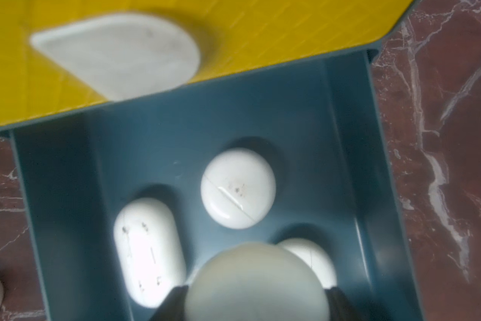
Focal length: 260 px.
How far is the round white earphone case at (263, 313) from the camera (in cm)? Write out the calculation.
Real span ≈ 4.6 cm
Edges: (184, 313), (329, 313)
Span in the image = 329 - 184 = 145 px
Depth = focal length · real span / span in the image = 260 · 4.6 / 145 = 8.2 cm
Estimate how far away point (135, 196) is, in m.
0.185
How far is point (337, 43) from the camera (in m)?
0.104
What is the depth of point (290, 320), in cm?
7.9
